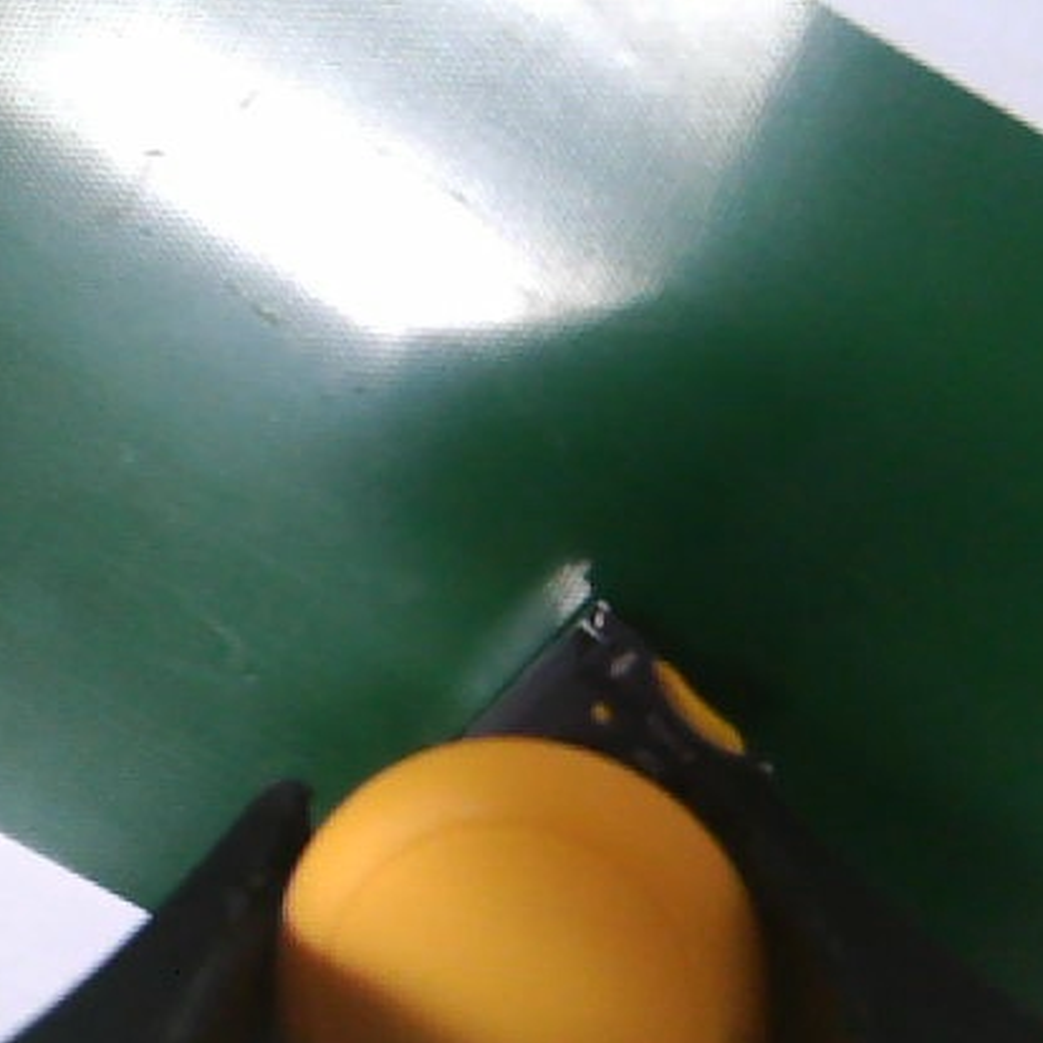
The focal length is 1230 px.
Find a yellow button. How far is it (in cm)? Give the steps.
Position in the image: (521, 973)
Edges: (281, 953), (761, 953)
Size in pixels = 761 - 281 = 480 px
Physical size ~ 3.6 cm
Distance from the camera = focal length * physical size / size in pixels = 1230 * 3.6 / 480 = 9.2 cm
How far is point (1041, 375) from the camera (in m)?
0.163
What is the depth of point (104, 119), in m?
0.160
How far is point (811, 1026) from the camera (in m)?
0.082
